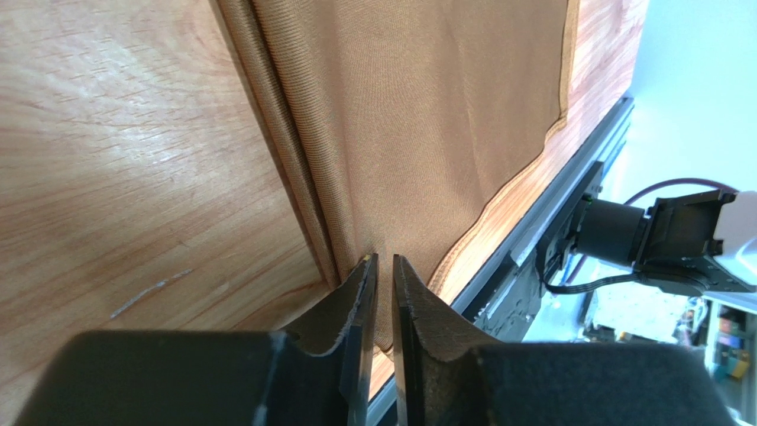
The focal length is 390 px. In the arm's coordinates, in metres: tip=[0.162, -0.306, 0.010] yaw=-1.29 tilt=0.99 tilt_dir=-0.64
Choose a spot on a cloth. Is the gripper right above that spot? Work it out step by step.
Cloth: pixel (411, 89)
Where the gripper would land: (369, 260)
Offset right in the image ~ 0.021 m
Offset up in the image ~ 0.065 m
Image right, in the arm's axes = (cos(yaw), sin(yaw)) = (cos(-1.29), sin(-1.29)) = (0.277, -0.961)
Image up, in the arm's axes = (-sin(yaw), cos(yaw)) = (0.961, 0.277)
Move = offset right * image right + offset up * image up = 0.021 * (0.277, -0.961) + 0.065 * (0.961, 0.277) = (0.068, -0.002) m
Goal = tip + move = (0.162, -0.306) + (0.068, -0.002) = (0.230, -0.308) m
Length of the move = sqrt(0.068**2 + (-0.002)**2) = 0.068 m
Lined up (within 0.02 m)? 0.068 >= 0.02, so no
